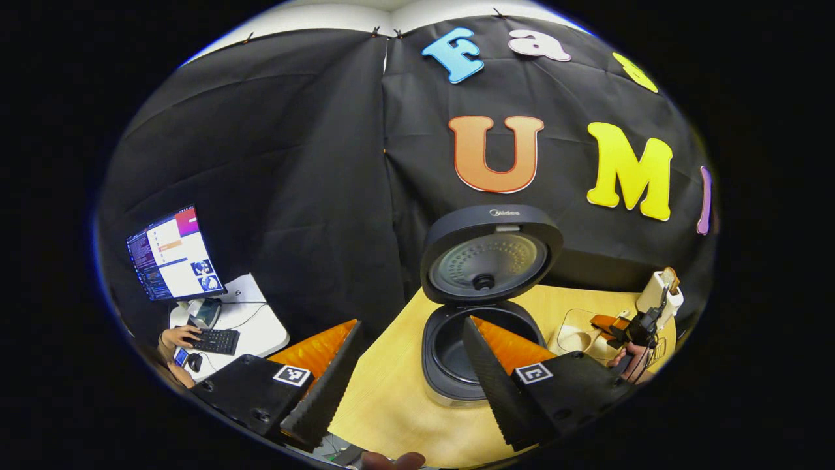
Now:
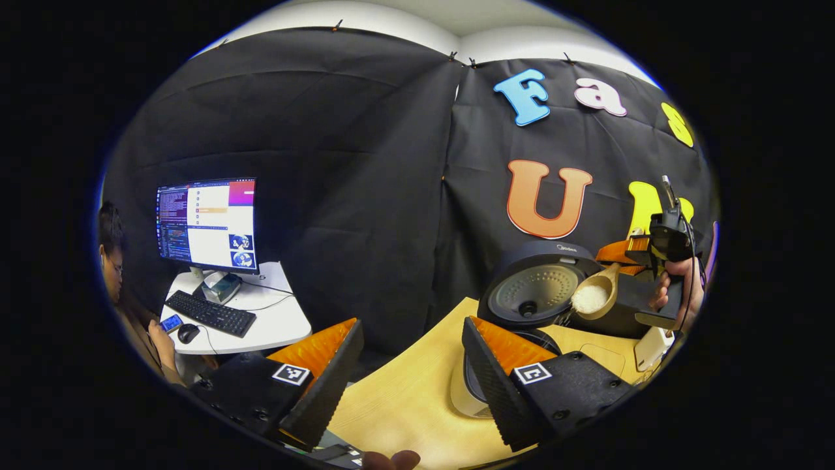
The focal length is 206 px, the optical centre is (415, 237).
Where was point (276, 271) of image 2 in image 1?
[249, 283]
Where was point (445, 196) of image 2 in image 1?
[390, 168]
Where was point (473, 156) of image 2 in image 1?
[410, 124]
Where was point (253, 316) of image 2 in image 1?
[236, 332]
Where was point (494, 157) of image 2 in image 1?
[432, 120]
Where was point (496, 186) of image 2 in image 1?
[440, 148]
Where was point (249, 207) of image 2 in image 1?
[197, 234]
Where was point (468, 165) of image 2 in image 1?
[406, 133]
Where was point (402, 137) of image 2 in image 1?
[332, 120]
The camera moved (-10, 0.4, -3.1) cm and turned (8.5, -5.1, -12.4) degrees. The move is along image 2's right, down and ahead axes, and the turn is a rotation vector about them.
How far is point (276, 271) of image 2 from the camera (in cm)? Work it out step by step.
In image 1: (249, 283)
Lens distortion: too large to triangulate
Depth by eye ~ 69.2 cm
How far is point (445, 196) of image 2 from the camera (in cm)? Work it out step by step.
In image 1: (390, 168)
Lens distortion: too large to triangulate
Depth by eye ~ 88.2 cm
